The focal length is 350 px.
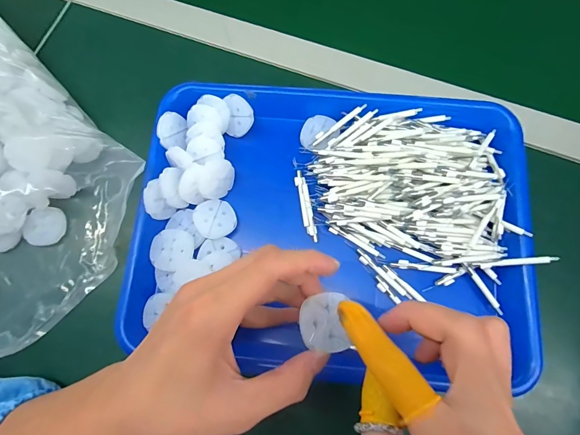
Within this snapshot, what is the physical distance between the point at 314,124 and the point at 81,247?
0.243 metres

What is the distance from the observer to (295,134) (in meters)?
0.332

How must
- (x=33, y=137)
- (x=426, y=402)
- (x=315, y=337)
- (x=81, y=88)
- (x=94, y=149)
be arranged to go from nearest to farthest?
(x=426, y=402)
(x=315, y=337)
(x=33, y=137)
(x=94, y=149)
(x=81, y=88)

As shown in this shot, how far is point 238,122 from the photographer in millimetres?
324

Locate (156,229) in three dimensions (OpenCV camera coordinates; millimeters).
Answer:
(-116, 10, 305)

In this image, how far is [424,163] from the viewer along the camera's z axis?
294 millimetres

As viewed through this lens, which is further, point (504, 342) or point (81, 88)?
point (81, 88)

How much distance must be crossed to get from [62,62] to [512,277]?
50.1 cm

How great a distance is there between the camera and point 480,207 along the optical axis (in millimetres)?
299

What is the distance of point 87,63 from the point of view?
421 millimetres

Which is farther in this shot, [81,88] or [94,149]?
[81,88]

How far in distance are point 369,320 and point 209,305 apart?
0.083m

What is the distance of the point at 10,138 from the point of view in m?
0.299

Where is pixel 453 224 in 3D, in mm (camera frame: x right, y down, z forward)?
(140, 6, 300)

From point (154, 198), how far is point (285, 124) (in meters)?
0.137

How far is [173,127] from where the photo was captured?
0.316 meters

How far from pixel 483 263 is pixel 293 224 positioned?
0.163 metres

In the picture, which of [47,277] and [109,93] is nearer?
[47,277]

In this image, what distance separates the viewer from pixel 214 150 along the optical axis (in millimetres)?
313

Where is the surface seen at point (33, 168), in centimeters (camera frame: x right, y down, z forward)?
(-23.1, -4.4, 31.6)

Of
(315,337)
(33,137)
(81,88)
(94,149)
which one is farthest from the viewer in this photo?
(81,88)

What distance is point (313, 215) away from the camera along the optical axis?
12.26 inches

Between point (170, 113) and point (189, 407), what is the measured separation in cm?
23.9
